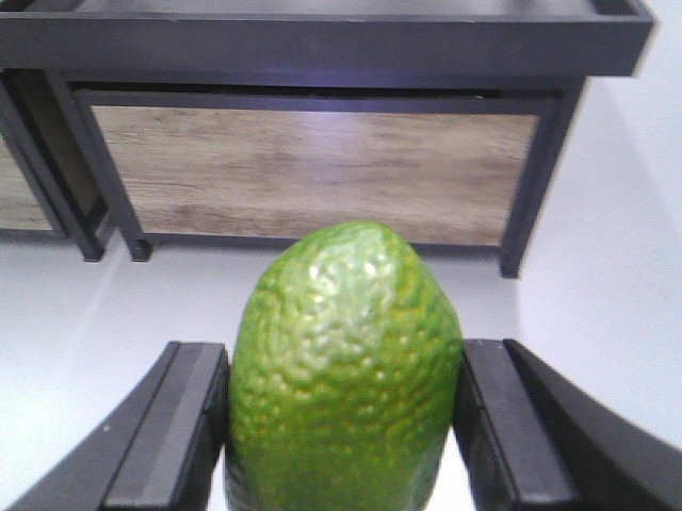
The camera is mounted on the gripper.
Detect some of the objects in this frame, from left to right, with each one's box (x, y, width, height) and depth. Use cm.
- black metal shelf: [0, 0, 653, 277], 92.6 cm
- black metal shelf: [0, 73, 107, 188], 123.9 cm

